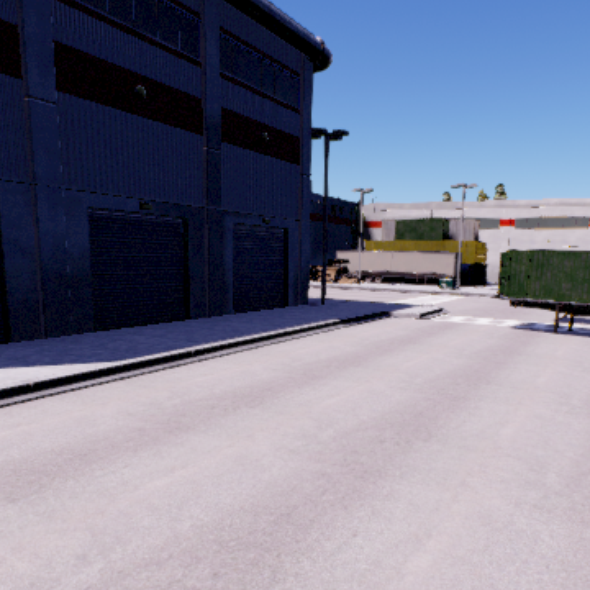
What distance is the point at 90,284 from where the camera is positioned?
19.4m

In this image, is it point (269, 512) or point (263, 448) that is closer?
point (269, 512)

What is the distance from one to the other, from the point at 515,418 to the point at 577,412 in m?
1.64

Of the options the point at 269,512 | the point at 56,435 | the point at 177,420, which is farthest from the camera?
the point at 177,420

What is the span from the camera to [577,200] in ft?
217

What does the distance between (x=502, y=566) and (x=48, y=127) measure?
1797 centimetres

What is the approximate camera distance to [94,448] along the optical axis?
27.7 ft

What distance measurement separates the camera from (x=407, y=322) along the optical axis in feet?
85.8

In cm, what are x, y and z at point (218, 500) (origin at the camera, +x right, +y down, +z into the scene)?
(-97, 268, 657)

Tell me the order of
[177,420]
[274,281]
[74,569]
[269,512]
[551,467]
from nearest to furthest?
1. [74,569]
2. [269,512]
3. [551,467]
4. [177,420]
5. [274,281]

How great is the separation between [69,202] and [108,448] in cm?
1245

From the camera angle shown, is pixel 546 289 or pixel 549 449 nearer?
pixel 549 449

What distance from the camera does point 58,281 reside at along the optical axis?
1808cm

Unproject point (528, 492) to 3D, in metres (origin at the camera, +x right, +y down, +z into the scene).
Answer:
(3.23, 2.73, 6.76)

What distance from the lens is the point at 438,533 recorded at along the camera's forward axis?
18.7ft

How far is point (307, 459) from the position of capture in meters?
7.95

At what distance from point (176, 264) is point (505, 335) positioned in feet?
47.7

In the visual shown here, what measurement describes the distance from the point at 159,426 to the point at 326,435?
3.07m

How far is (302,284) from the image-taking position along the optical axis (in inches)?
1233

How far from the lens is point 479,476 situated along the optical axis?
7317mm

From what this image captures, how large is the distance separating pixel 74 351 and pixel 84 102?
8.87m

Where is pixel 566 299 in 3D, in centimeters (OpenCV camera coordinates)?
(1167, 26, 2192)
